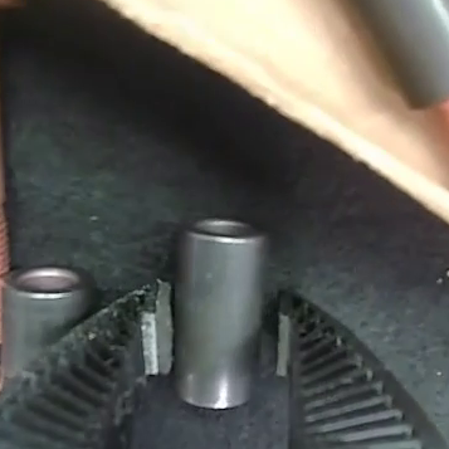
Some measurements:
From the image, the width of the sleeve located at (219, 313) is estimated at 2 centimeters.
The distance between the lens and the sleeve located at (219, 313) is 11 centimeters.
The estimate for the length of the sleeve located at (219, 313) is 4 centimeters.
